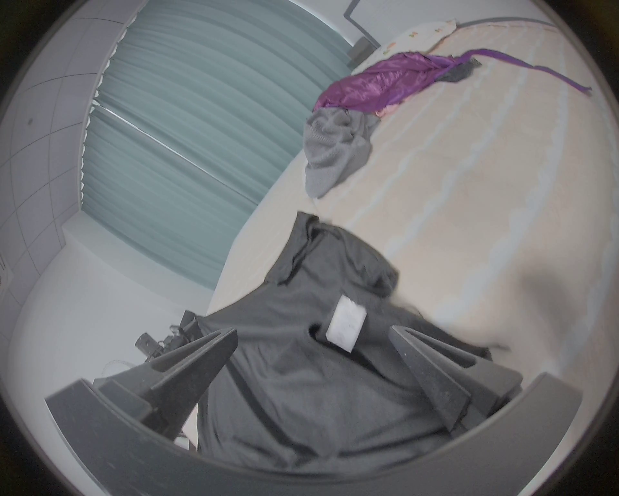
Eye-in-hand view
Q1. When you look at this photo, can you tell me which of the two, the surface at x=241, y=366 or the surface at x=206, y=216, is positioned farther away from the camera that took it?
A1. the surface at x=206, y=216

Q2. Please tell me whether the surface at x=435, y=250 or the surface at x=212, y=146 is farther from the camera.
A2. the surface at x=212, y=146

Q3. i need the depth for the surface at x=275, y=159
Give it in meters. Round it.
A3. 1.4 m

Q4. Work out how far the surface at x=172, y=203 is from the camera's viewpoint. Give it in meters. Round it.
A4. 1.5 m

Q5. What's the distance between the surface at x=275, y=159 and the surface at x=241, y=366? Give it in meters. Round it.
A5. 1.5 m

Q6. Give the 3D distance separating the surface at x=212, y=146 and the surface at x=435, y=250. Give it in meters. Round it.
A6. 1.7 m

